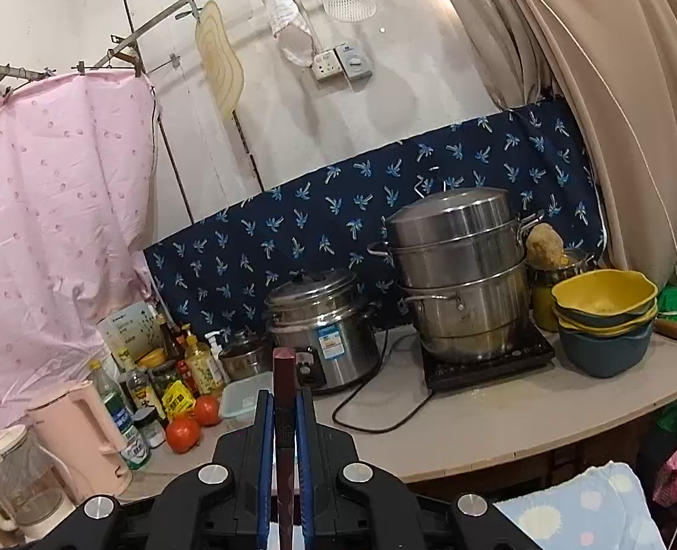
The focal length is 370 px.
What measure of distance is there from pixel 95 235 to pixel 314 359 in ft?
2.434

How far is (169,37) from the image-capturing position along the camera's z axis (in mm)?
1075

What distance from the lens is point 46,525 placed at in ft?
1.248

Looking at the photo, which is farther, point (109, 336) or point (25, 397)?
point (109, 336)

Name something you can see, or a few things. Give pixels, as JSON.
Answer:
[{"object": "sun-print cloth", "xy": [600, 542]}]

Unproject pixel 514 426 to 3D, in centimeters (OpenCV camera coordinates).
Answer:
(30.6, 24.3, 53.5)

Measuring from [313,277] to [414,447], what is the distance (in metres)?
0.476

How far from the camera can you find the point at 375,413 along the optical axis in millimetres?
714

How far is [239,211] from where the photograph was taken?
107.6cm

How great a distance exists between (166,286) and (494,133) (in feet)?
3.817

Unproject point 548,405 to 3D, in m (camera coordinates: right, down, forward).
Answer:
(0.381, 0.216, 0.549)

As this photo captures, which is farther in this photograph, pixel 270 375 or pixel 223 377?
pixel 223 377

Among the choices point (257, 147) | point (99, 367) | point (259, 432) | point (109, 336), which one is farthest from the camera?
point (257, 147)

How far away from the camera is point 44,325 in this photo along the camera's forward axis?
0.699m

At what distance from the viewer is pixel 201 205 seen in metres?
1.207

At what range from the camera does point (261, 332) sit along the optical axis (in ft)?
3.987

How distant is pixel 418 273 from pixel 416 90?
0.672m

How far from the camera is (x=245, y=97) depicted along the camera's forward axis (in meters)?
1.110
